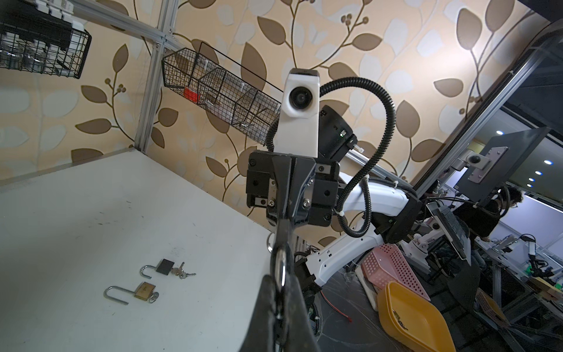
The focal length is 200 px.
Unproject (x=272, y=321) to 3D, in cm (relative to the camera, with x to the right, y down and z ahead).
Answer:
(-0.3, 4.7, 6.7)

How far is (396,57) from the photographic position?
600 millimetres

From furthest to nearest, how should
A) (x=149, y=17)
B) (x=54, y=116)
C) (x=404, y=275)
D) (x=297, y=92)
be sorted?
(x=404, y=275)
(x=149, y=17)
(x=54, y=116)
(x=297, y=92)

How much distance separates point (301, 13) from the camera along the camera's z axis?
60.9 centimetres

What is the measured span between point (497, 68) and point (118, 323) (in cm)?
110.2

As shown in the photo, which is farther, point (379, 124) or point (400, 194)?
point (379, 124)

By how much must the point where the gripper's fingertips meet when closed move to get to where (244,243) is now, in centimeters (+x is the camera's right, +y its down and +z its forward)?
(-12.4, 16.9, 58.5)

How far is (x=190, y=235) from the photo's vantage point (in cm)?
60.0

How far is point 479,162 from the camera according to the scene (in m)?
0.603

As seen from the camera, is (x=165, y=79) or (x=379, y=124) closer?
(x=165, y=79)

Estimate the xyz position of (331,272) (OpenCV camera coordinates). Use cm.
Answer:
(12.4, 22.3, 48.4)

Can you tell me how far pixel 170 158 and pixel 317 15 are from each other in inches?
29.93

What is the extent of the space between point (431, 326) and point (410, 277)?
0.195 meters

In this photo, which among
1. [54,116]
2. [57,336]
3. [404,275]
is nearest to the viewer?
[57,336]

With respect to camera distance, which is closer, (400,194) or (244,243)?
(400,194)

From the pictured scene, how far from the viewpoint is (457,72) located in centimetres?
58.5

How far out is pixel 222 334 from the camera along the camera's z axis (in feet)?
1.430

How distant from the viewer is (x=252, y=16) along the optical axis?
637 mm

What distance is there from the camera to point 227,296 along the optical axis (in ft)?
1.664

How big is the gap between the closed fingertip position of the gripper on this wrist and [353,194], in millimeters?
305

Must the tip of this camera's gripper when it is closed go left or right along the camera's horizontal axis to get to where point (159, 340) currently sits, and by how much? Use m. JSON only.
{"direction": "left", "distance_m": 0.235}

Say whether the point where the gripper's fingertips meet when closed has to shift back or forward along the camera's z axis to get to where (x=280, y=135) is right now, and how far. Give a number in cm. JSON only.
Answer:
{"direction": "forward", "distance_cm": 10.5}

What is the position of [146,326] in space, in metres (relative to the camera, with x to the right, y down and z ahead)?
(-0.267, 0.277, 0.386)

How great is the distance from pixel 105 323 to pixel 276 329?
0.480 metres

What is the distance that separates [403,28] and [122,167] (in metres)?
0.994

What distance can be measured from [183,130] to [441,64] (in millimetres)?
925

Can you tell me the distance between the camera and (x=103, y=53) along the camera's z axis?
0.556 meters
